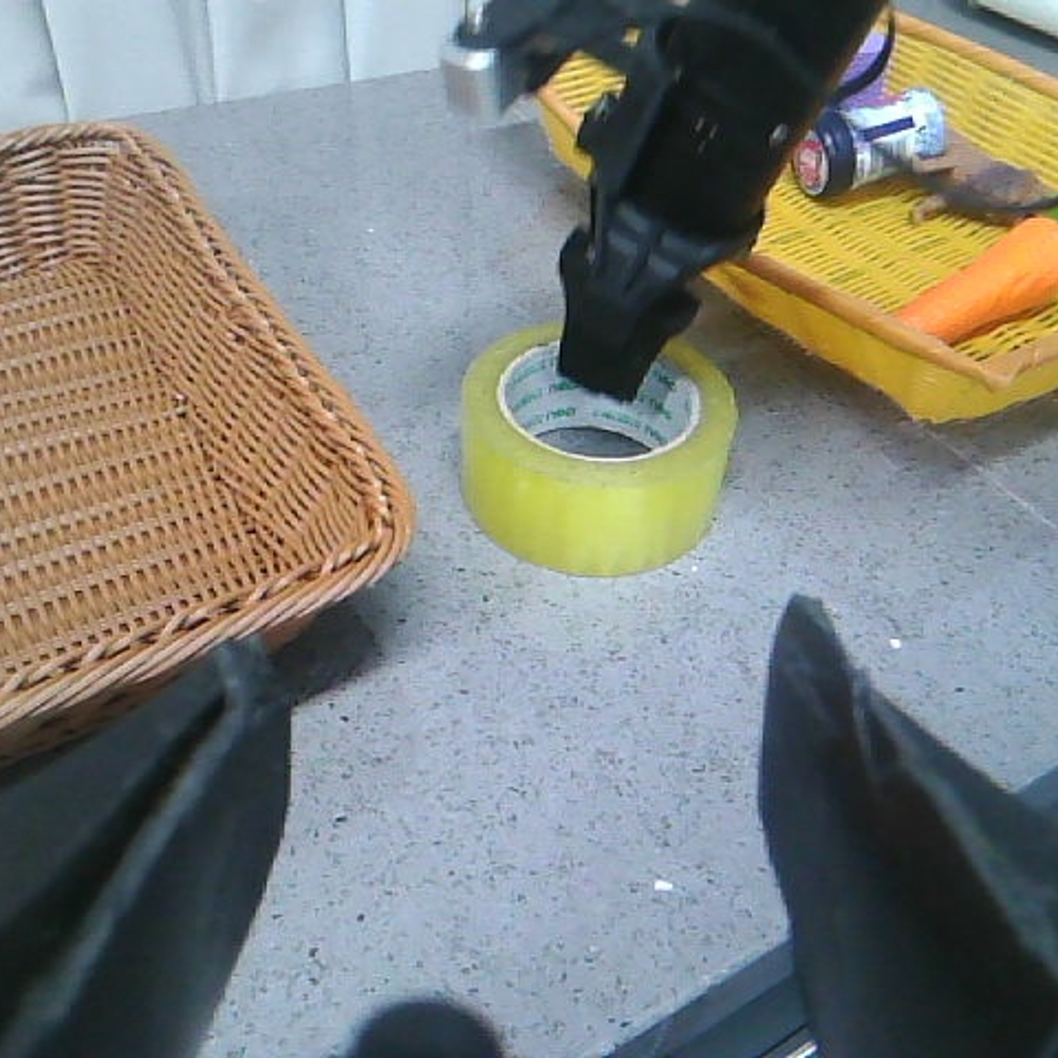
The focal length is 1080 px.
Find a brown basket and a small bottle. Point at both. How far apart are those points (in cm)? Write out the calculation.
Brown basket: at (111, 474), depth: about 43.4 cm
Small bottle: at (860, 144), depth: about 62.8 cm
Difference in the image plane: about 40.3 cm
Depth difference = 62.8 - 43.4 = 19.4 cm
Total distance = sqrt(difference in the image plane^2 + depth difference^2) = sqrt(40.3^2 + 19.4^2) = 44.7 cm
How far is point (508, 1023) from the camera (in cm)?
29.9
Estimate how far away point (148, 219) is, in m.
0.505
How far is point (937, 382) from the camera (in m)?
0.444
